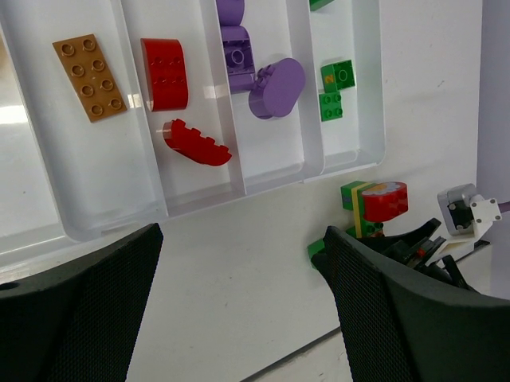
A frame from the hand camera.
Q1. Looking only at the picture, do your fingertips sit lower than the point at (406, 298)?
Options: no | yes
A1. no

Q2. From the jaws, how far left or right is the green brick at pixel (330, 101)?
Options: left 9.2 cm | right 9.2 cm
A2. right 9.2 cm

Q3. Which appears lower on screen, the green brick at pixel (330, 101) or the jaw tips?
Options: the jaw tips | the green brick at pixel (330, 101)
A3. the jaw tips

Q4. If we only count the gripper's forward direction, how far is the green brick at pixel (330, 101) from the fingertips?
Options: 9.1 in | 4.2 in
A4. 9.1 in

